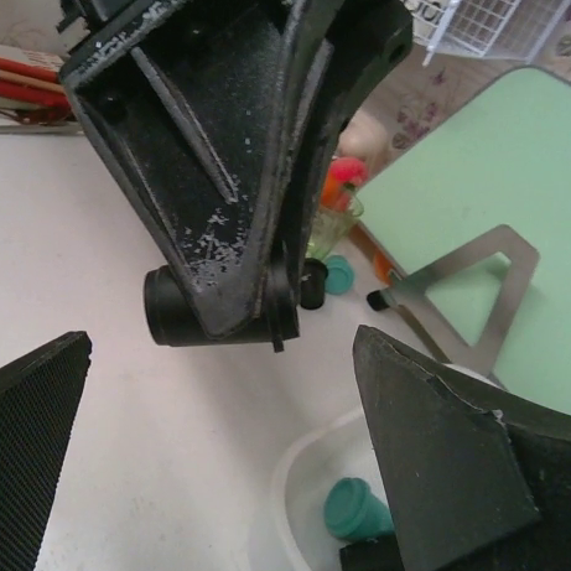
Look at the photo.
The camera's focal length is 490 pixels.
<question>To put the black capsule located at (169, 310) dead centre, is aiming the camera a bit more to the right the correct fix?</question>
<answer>no</answer>
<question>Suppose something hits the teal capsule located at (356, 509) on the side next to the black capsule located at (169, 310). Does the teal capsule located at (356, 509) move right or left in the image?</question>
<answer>right</answer>
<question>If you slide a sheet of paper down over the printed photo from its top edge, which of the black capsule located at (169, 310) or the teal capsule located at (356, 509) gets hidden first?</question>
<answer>the black capsule</answer>
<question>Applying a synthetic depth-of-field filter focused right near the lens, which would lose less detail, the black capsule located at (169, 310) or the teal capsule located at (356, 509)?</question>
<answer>the black capsule</answer>
